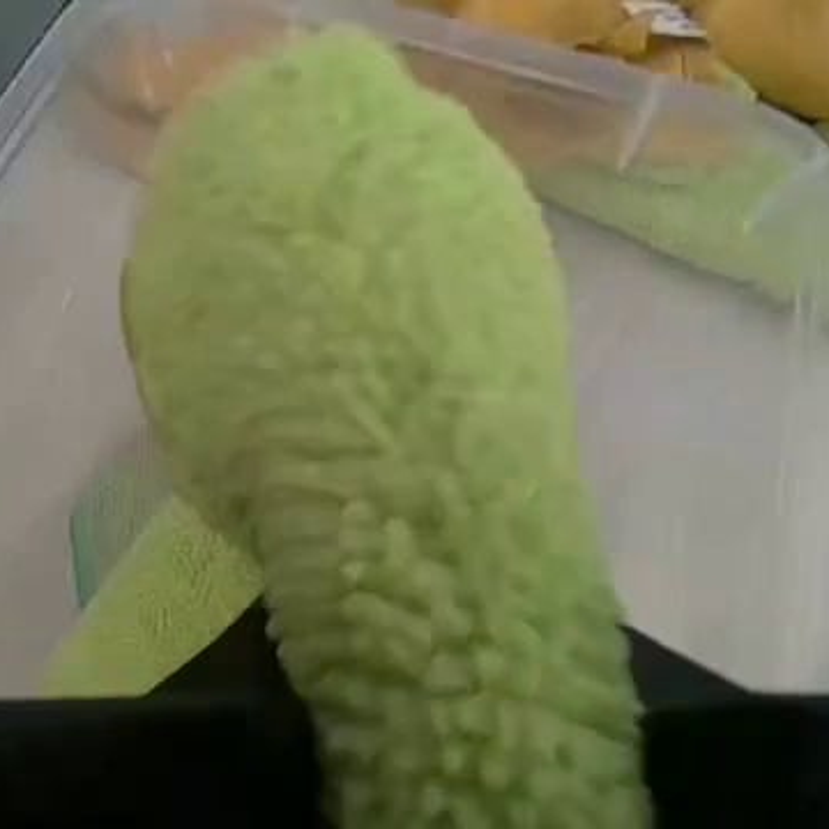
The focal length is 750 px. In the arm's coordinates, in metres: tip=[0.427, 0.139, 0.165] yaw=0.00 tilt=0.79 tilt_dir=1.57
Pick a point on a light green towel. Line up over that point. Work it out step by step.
Light green towel: pixel (367, 415)
Where the gripper would land: (404, 543)
Offset right in the picture ≈ -0.007 m
Offset up in the picture ≈ 0.002 m
Picture right, in the arm's axes = (cos(yaw), sin(yaw)) = (cos(0.00), sin(0.00)) = (1.000, 0.000)
Picture up, in the arm's axes = (-sin(yaw), cos(yaw)) = (0.000, 1.000)
Move = offset right × picture right + offset up × picture up = -0.007 × (1.000, 0.000) + 0.002 × (0.000, 1.000) = (-0.007, 0.002) m
Target = tip + move = (0.427, 0.139) + (-0.007, 0.002) = (0.420, 0.141) m
Distance to move = √((-0.007)² + 0.002²) = 0.007 m
Lined up before the move (within 0.02 m)? 0.007 < 0.02, so yes
